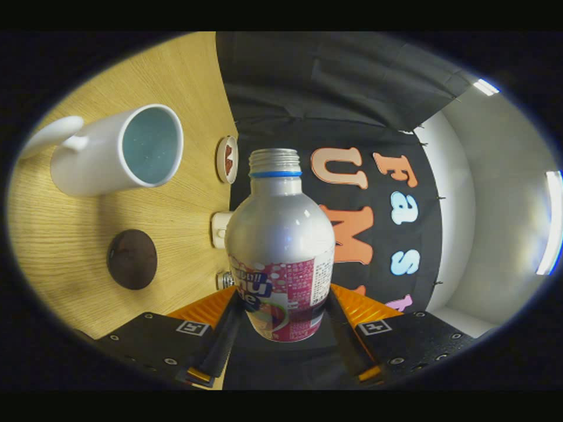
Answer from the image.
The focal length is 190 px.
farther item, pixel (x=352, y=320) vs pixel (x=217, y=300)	pixel (x=217, y=300)
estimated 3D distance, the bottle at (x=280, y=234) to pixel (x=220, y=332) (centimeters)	6.9
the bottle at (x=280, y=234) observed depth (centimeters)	9.0
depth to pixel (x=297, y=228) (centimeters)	9.3
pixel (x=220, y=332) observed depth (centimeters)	7.5
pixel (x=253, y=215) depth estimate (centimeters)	9.7
